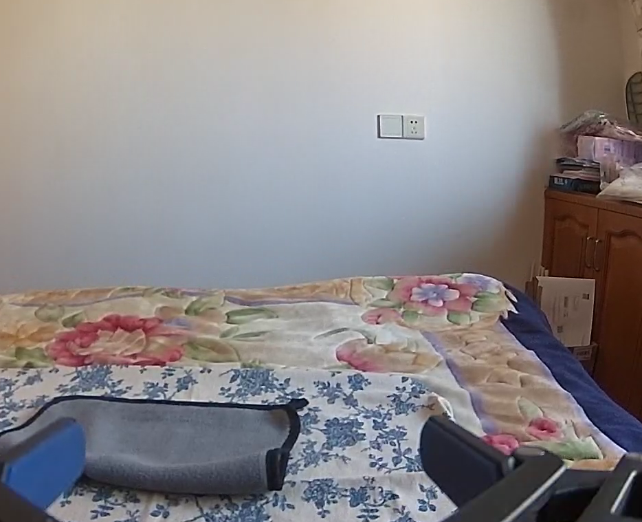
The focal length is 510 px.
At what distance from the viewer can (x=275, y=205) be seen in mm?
1888

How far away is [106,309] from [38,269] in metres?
1.115

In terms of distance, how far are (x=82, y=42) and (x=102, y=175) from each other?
551 mm

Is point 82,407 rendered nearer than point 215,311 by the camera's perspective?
Yes

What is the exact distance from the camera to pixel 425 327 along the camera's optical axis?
96.9 centimetres

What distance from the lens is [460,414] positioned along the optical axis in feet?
2.031

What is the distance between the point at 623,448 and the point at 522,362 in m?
0.262

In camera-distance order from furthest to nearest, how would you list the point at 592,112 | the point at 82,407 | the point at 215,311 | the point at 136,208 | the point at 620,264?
the point at 136,208 > the point at 592,112 > the point at 620,264 > the point at 215,311 > the point at 82,407

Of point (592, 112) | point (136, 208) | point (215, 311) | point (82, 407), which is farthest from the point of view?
point (136, 208)

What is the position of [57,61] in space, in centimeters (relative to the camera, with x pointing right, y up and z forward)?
(-101.3, 81.8, 171.8)

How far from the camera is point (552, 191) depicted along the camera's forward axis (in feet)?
6.059

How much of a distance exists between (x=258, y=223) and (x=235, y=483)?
1.538 metres

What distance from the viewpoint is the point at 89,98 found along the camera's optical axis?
1.760 m

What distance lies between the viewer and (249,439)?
504 millimetres

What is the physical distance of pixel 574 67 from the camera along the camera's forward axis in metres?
1.830

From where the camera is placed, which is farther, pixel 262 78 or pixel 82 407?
pixel 262 78

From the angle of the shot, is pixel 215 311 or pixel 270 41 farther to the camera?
pixel 270 41

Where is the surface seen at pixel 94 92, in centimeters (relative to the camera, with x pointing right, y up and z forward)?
(-85.3, 67.0, 175.7)

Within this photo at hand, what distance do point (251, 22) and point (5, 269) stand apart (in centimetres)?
143.2

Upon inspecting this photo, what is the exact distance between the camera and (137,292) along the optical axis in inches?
43.52

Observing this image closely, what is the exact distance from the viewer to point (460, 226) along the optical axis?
1.938 m

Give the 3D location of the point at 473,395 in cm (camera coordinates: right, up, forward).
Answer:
(21.4, -18.1, 66.6)

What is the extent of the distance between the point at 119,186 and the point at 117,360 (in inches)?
49.33
